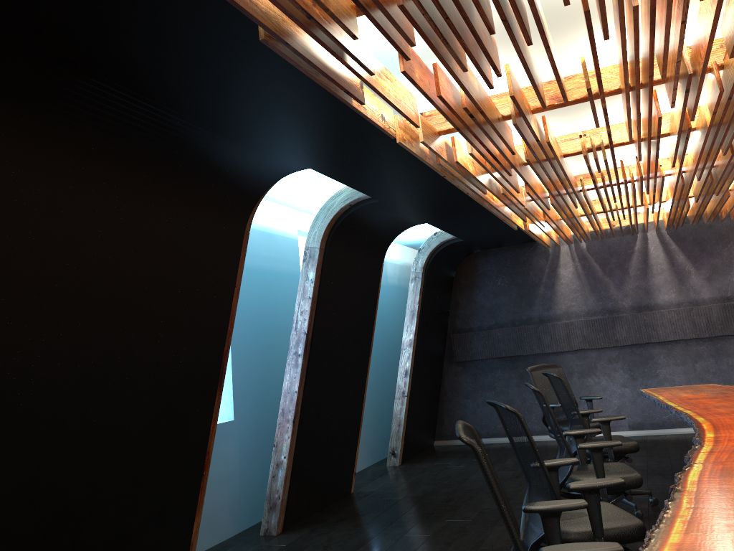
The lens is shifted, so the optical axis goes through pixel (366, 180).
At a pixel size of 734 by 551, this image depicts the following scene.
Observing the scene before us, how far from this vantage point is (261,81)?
3.43 m

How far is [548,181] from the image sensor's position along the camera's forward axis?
6.15 metres

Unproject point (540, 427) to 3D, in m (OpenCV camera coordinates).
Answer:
(2.70, 3.85, 9.81)

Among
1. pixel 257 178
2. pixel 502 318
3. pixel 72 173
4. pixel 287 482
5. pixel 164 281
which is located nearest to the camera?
pixel 72 173

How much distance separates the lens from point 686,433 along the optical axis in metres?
9.00

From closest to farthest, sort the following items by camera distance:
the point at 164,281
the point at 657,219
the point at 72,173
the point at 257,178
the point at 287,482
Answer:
the point at 72,173 < the point at 164,281 < the point at 257,178 < the point at 287,482 < the point at 657,219

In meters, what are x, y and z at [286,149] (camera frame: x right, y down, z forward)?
(-0.58, -0.23, 4.54)

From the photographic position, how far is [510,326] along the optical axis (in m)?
10.3

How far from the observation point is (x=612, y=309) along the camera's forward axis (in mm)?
9744

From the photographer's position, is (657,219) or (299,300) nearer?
(299,300)

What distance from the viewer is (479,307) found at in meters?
10.6

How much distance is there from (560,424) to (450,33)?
5.62 metres

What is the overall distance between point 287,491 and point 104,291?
335cm

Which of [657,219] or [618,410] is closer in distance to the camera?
[657,219]

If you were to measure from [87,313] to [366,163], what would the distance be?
7.58 ft

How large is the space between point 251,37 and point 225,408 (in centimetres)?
478

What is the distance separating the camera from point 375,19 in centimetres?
267

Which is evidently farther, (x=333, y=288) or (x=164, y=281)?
(x=333, y=288)

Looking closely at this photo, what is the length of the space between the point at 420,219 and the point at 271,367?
245cm

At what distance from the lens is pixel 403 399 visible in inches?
358

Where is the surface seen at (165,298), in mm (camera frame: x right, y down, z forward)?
(-1398, 814, 4354)

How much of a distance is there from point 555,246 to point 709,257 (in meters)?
2.23

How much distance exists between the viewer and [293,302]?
26.4 feet
